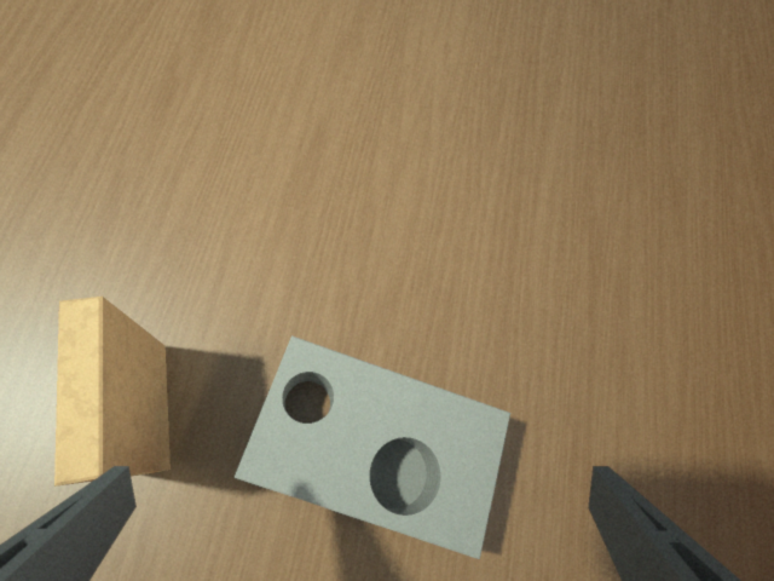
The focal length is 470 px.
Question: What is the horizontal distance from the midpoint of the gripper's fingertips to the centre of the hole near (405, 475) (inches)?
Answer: 1.0

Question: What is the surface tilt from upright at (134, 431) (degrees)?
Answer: 0

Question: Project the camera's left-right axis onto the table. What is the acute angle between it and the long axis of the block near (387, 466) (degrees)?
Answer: 18

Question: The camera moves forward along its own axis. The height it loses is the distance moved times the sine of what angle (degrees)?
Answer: 69

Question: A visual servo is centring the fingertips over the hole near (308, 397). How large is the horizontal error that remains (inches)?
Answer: 1.2

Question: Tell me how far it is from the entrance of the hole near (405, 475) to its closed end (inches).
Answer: 0.9

